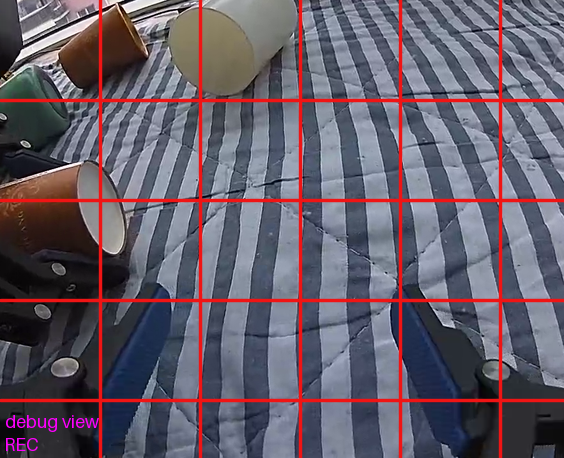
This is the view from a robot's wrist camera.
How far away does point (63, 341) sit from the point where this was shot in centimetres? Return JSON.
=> {"result_cm": 18.0}
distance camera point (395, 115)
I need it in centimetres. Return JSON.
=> {"result_cm": 22.5}
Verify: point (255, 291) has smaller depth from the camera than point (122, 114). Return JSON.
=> {"result": true}
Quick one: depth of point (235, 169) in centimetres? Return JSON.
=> {"result_cm": 23.1}
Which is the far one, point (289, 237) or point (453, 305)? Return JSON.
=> {"result": "point (289, 237)"}
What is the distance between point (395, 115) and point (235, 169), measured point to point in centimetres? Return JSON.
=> {"result_cm": 10.2}
